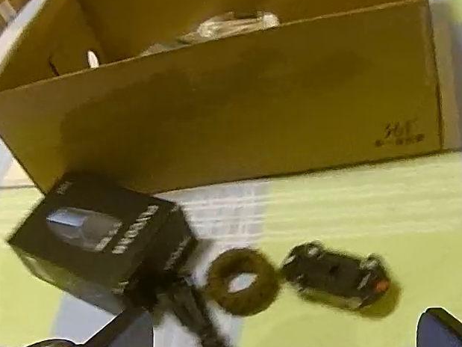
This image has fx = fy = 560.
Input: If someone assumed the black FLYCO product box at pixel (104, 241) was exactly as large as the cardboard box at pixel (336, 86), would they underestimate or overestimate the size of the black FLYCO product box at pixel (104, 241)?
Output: overestimate
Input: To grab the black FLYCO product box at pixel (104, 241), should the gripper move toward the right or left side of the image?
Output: left
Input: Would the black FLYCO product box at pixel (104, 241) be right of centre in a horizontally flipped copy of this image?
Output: yes
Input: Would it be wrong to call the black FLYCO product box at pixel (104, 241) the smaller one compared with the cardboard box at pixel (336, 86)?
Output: no
